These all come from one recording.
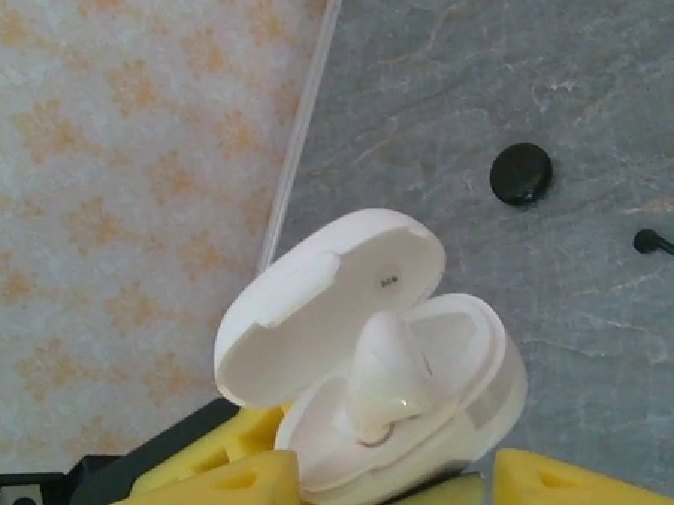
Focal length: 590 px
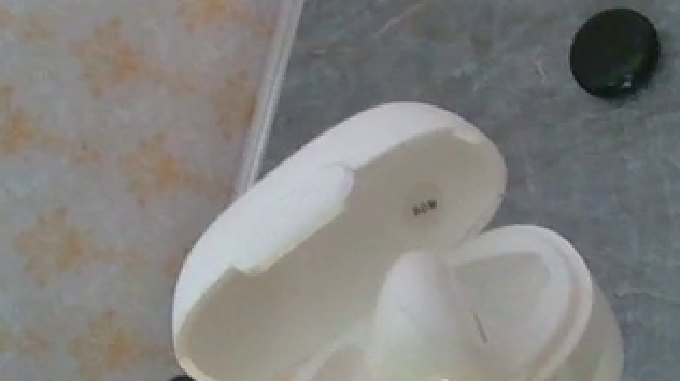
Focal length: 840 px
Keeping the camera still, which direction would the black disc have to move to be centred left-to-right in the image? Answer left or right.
left

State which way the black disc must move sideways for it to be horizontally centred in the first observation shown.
left

